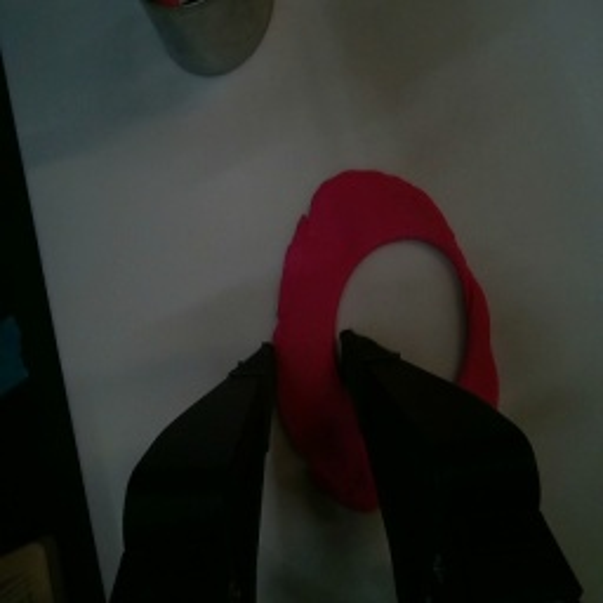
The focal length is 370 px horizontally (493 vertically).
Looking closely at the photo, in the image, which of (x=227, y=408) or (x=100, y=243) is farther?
(x=100, y=243)

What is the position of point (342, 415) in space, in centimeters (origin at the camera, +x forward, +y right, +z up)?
(14.3, 1.5, -3.2)

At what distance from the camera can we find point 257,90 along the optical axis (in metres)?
0.160

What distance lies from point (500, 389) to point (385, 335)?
48mm

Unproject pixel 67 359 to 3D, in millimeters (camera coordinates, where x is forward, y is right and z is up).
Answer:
(160, -104, -17)

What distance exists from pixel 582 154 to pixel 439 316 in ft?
0.254

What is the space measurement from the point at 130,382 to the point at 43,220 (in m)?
0.069

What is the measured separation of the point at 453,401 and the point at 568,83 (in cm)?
12.8

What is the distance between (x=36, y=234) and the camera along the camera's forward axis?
0.536 feet

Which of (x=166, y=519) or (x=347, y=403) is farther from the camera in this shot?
(x=347, y=403)

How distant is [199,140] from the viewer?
0.161 meters

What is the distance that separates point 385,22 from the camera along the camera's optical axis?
0.157 meters

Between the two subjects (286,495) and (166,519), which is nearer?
(166,519)

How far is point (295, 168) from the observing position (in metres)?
0.157

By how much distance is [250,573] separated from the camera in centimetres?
9.9

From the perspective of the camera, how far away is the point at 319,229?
14.9cm

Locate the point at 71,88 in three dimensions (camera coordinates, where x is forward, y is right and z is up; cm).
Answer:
(16.6, -10.6, 7.5)

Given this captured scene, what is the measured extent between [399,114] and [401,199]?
0.029m

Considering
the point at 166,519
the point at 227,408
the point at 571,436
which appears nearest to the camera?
the point at 166,519

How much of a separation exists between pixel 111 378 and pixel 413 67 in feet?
0.537

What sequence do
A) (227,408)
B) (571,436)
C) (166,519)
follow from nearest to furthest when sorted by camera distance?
(166,519), (227,408), (571,436)

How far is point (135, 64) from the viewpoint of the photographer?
0.538 ft

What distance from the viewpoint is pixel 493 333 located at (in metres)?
0.146
